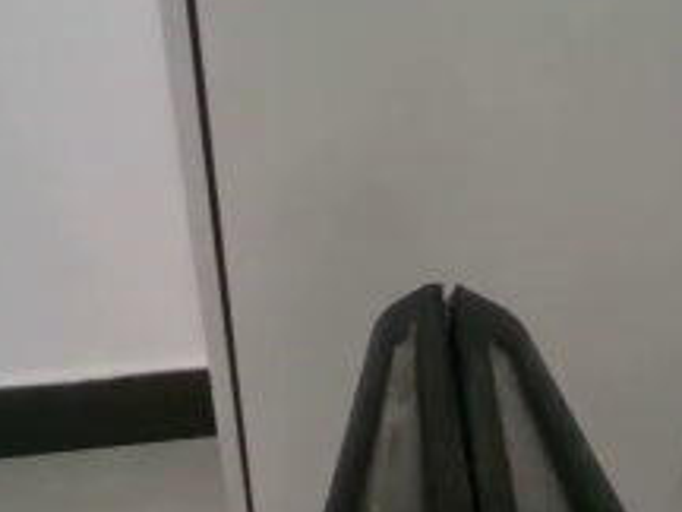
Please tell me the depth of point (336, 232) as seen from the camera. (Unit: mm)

That's 448 mm.

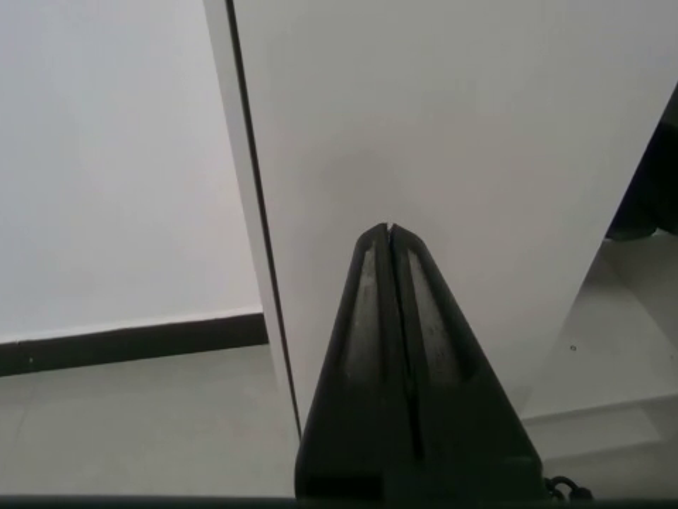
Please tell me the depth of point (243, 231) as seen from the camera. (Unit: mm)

That's 654 mm.

